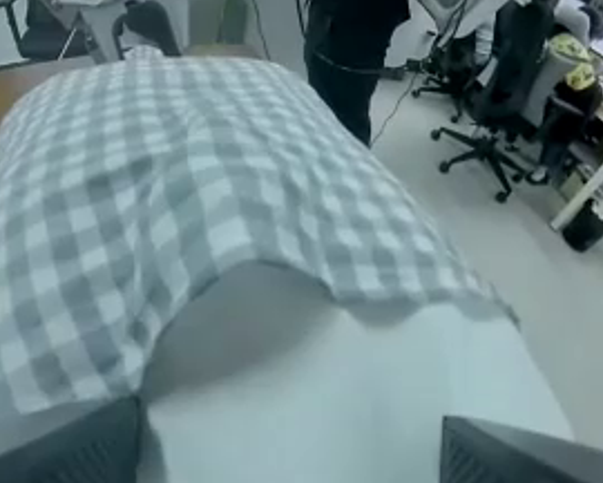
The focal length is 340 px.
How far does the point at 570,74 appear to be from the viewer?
1.52m

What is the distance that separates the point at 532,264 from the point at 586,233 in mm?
519

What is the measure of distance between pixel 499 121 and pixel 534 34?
0.54 m

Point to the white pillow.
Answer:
(318, 352)

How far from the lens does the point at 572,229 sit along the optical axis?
1.82 metres

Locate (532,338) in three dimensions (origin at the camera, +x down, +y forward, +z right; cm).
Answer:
(44.9, 136.5, 107.6)

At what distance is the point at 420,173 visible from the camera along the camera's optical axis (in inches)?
80.20

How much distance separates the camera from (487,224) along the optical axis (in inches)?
71.85

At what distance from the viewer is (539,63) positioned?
1541mm

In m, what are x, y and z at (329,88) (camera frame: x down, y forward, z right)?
(-0.545, 1.140, 0.101)

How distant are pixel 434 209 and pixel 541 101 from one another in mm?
903

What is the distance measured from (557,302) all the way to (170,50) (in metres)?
1.97

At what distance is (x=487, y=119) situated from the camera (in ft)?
6.01

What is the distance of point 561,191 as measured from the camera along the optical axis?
2.21 meters

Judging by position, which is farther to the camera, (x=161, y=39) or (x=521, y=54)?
(x=521, y=54)

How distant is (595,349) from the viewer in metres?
1.36
